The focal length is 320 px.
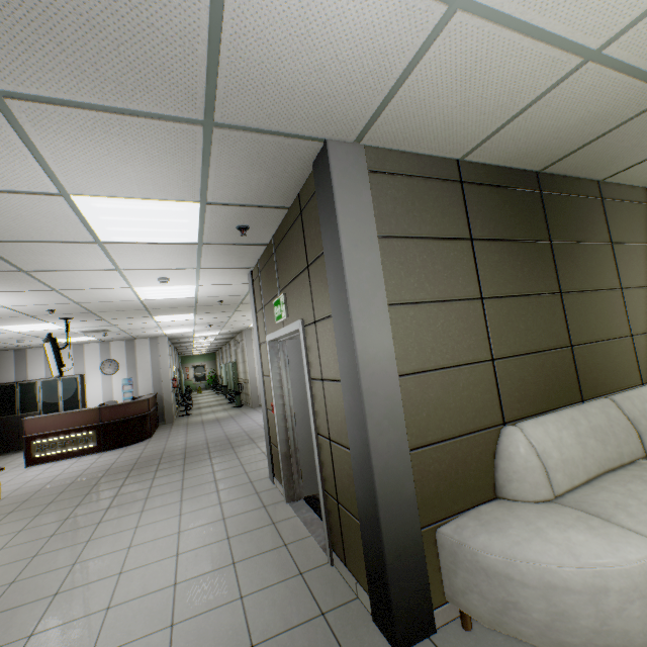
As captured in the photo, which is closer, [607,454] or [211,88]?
[211,88]

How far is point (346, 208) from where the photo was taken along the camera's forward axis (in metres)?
2.22

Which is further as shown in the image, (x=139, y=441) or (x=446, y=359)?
(x=139, y=441)

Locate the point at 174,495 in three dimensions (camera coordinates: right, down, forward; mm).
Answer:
(-2254, 2606, 4891)

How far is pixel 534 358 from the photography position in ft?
9.06

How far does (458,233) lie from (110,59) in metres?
2.42

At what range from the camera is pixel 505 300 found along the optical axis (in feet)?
8.95

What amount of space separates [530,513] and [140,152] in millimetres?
3453

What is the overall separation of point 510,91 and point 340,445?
266 cm

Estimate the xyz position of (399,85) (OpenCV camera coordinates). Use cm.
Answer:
(44, -138, 187)

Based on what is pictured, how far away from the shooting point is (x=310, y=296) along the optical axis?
9.36 ft

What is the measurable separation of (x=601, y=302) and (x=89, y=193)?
4.72m

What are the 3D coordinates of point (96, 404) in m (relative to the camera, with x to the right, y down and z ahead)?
(-8.04, 2.88, 11.45)

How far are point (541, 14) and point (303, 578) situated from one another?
156 inches

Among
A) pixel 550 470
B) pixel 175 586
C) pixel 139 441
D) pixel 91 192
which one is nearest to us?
pixel 550 470

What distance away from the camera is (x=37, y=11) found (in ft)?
4.16

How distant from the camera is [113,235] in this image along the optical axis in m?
3.29

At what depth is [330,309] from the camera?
2.49 m

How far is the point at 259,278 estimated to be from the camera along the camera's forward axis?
4723 mm

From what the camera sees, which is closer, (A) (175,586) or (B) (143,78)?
(B) (143,78)

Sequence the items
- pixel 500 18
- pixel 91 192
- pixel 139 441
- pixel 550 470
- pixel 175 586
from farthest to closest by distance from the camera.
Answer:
pixel 139 441
pixel 175 586
pixel 91 192
pixel 550 470
pixel 500 18

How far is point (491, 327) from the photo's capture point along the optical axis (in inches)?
103

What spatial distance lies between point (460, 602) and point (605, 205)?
401 cm
